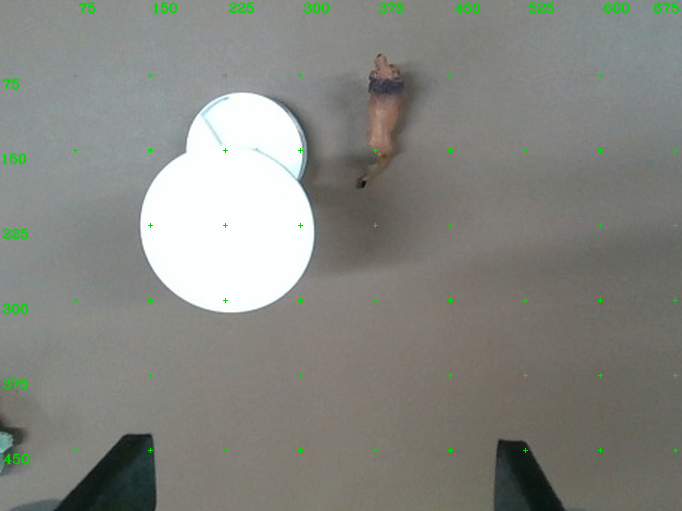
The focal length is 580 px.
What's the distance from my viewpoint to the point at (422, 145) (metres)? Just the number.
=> 0.604
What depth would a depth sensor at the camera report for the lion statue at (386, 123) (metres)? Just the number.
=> 0.549
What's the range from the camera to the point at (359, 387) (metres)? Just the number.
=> 0.665
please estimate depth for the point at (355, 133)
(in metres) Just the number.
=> 0.606
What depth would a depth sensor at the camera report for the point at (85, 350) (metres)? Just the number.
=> 0.676
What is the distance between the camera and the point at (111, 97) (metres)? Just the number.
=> 0.614
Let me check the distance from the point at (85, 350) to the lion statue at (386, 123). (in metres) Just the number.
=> 0.430
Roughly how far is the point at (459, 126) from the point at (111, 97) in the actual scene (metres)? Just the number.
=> 0.366
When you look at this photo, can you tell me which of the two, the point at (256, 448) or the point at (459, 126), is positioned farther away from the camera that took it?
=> point at (256, 448)
